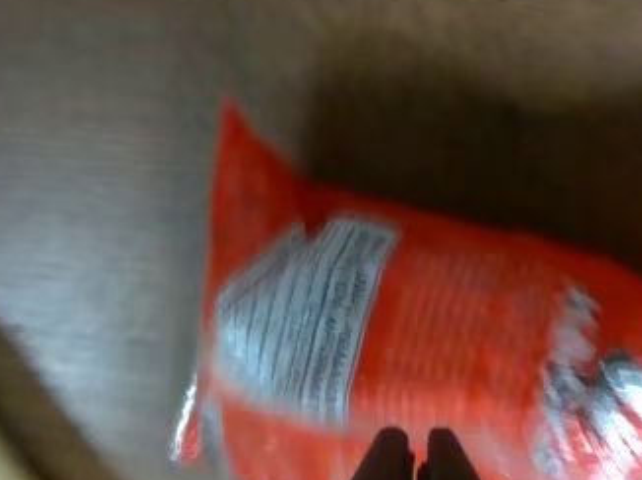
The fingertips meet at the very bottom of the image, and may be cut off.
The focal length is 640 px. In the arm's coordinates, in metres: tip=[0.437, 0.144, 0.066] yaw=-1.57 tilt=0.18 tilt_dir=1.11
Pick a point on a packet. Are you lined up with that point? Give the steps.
Packet: at (402, 317)
Spot straight below the gripper: (431, 380)
Gap right in the picture ≈ -0.006 m
Gap up in the picture ≈ 0.009 m
Picture right, in the arm's axes = (cos(yaw), sin(yaw)) = (cos(-1.57), sin(-1.57)) = (0.001, -1.000)
Picture up, in the arm's axes = (-sin(yaw), cos(yaw)) = (1.000, 0.001)
Move = gap right × picture right + gap up × picture up = -0.006 × (0.001, -1.000) + 0.009 × (1.000, 0.001) = (0.009, 0.006) m
Goal = tip + move = (0.437, 0.144) + (0.009, 0.006) = (0.446, 0.150) m
Distance to move = √(0.009² + 0.006²) = 0.011 m
Lined up (within 0.02 m)? 0.011 < 0.02, so yes
